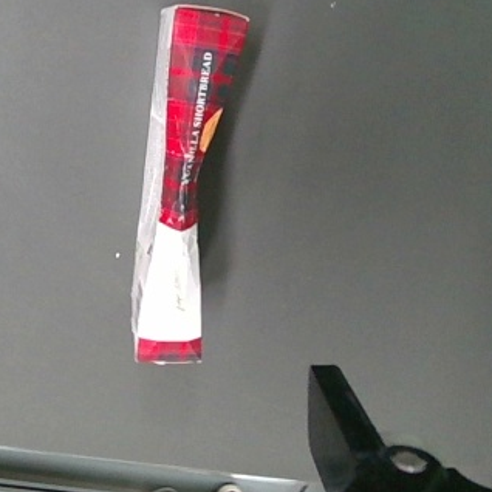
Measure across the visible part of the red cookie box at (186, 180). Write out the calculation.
Physical size ≈ 20.7 cm
Edges: (167, 362), (206, 7)
Size in pixels = sqrt((206 - 167)^2 + (362 - 7)^2) = 357 px
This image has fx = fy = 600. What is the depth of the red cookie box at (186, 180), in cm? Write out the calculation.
Distance from the camera = focal length * physical size / size in pixels = 600 * 20.7 / 357 = 34.8 cm
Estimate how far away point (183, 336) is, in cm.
35.9
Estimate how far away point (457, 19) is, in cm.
44.5
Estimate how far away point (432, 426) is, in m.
0.538
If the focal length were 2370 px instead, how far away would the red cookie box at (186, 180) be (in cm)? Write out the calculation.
Distance from the camera = focal length * physical size / size in pixels = 2370 * 20.7 / 357 = 137.4 cm
